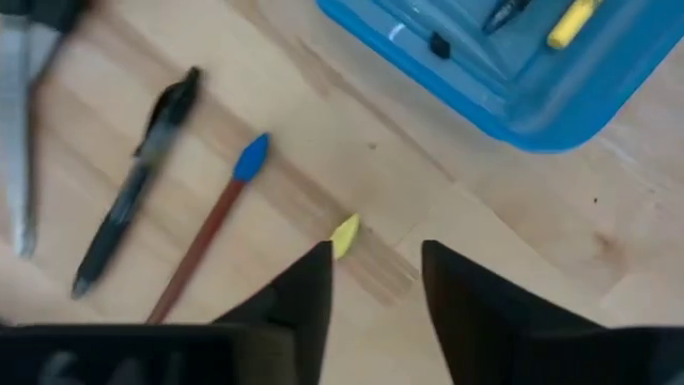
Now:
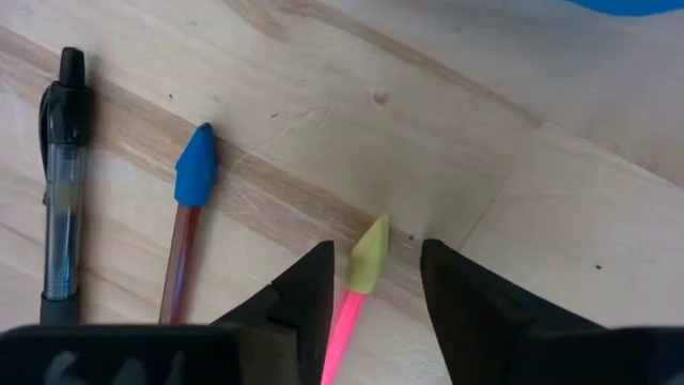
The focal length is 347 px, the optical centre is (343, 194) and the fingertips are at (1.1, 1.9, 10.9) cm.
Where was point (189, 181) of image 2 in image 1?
[246, 164]
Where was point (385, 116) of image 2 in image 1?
[372, 156]
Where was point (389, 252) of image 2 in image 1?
[357, 236]
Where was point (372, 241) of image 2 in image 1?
[351, 223]
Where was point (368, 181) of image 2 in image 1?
[352, 191]
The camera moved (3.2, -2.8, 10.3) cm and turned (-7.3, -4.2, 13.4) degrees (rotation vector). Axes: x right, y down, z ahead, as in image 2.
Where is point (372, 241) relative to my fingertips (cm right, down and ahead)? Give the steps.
Same point in image 1: (351, 223)
Lens distortion: small
Corrected for the turn = (351, 223) rotated by (7.3, 4.2, -13.4) degrees = (378, 174)
Parallax in y = 174 - 241 = -67 px
Pixels from centre = 174 - 194 = -20 px
Depth = (focal length * move down - pixels from centre * move ahead) / parallax = (347 * (-2.8) - (-20) * 10.3) / (-67) = (-971.6 - (-206)) / (-67) = -765.6 / (-67) = 11.4 cm
Right of the camera = (x - centre x) * depth / focal length = (372 - 343) * 11.4 / 347 = 1.0 cm
Down from the camera = (y - centre y) * depth / focal length = (241 - 194) * 11.4 / 347 = 1.5 cm
Offset = (right, down, depth) - fingertips = (1.0, 1.5, 11.4) - (1.1, 1.9, 10.9) = (-0.1, -0.4, 0.5) cm
If I closed now, would that point be between the fingertips? maybe
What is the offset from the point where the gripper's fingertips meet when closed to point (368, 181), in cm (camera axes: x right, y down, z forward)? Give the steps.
Same point in image 1: (352, 191)
Lens distortion: small
Corrected for the turn = (352, 191) rotated by (7.3, 4.2, -13.4) degrees = (371, 142)
Parallax in y = 142 - 181 = -39 px
Pixels from centre = 142 - 194 = -52 px
Depth = (focal length * move down - pixels from centre * move ahead) / parallax = (347 * (-2.8) - (-52) * 10.3) / (-39) = (-971.6 - (-535.6)) / (-39) = -436 / (-39) = 11.2 cm
Right of the camera = (x - centre x) * depth / focal length = (368 - 343) * 11.2 / 347 = 0.8 cm
Down from the camera = (y - centre y) * depth / focal length = (181 - 194) * 11.2 / 347 = -0.4 cm
Offset = (right, down, depth) - fingertips = (0.8, -0.4, 11.2) - (1.1, 1.9, 10.9) = (-0.3, -2.3, 0.3) cm
If I closed now, would that point be between the fingertips? no
